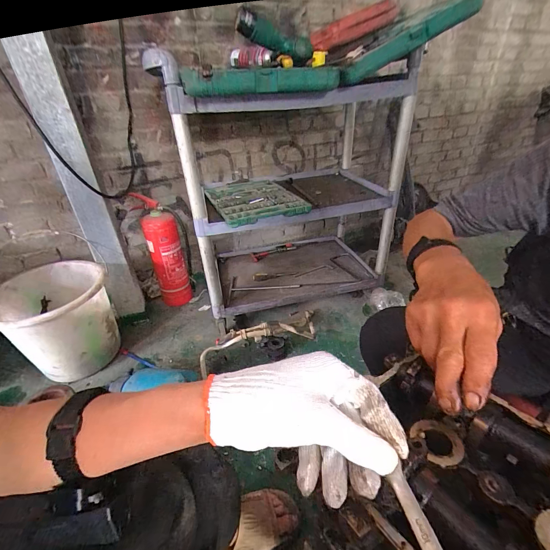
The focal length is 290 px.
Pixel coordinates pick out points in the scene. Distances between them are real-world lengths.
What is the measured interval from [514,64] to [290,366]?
2.603 m

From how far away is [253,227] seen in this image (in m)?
0.846

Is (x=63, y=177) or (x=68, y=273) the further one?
(x=68, y=273)

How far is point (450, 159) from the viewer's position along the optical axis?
6.089 feet

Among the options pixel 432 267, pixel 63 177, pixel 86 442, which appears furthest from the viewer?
pixel 63 177

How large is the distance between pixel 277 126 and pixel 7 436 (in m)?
1.214

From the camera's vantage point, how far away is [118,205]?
1.091 meters

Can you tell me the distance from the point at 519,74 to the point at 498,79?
0.686 feet

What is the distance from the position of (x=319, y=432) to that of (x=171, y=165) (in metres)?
1.126

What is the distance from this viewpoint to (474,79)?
1.749 meters

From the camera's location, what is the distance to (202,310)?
1.211 meters

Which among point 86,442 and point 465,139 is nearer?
point 86,442

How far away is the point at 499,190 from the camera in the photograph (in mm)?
426

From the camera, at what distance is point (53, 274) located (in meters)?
0.989

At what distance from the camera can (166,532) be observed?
1.053ft

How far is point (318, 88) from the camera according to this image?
28.25 inches

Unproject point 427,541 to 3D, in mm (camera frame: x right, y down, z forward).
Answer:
(84, 147, 160)

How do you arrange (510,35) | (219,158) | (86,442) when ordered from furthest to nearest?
(510,35) → (219,158) → (86,442)

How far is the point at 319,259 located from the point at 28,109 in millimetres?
1053

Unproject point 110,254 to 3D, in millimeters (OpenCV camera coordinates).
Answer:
(-560, -69, 986)

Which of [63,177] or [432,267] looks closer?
[432,267]

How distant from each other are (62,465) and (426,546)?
25.8 cm

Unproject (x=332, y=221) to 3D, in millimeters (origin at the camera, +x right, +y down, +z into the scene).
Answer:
(308, -290, 1561)
